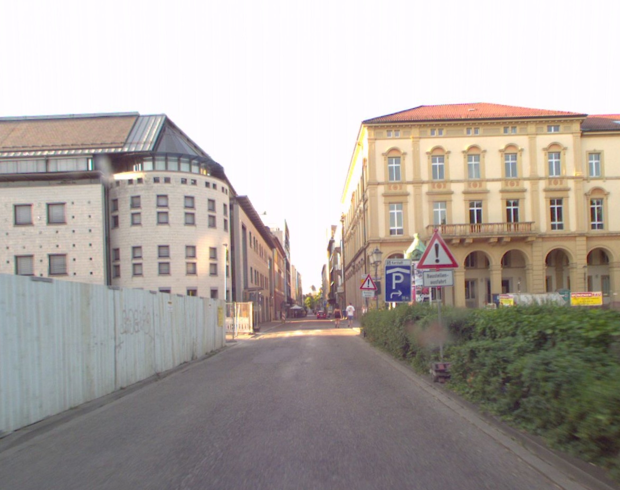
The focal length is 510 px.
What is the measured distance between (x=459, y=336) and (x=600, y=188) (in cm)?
4277

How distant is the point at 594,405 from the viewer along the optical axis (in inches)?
171

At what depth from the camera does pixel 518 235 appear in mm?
44128

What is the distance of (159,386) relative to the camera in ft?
36.1

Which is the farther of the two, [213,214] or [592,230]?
[592,230]

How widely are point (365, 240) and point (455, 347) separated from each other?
129ft

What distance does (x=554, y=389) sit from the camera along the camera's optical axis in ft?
16.7

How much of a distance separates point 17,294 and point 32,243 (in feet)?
111

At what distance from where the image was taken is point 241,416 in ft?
24.1

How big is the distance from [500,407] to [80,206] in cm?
3595

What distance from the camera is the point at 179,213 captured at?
124ft

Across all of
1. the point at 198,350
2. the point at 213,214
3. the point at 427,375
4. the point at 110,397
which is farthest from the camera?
the point at 213,214

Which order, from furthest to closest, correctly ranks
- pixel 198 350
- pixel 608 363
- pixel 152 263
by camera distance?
pixel 152 263, pixel 198 350, pixel 608 363

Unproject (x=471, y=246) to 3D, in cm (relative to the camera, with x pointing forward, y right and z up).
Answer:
(4527, 1406, -28)

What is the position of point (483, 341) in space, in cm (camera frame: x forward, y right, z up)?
(811, 276, -153)

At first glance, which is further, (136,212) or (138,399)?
(136,212)

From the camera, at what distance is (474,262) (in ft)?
162

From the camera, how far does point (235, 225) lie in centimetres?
4547

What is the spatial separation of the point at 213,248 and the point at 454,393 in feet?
107

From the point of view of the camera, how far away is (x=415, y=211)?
45709 mm

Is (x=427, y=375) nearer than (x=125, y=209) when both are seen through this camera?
Yes

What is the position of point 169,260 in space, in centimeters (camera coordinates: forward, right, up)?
(3697, -1018, -116)

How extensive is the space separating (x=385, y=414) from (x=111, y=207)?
35347mm
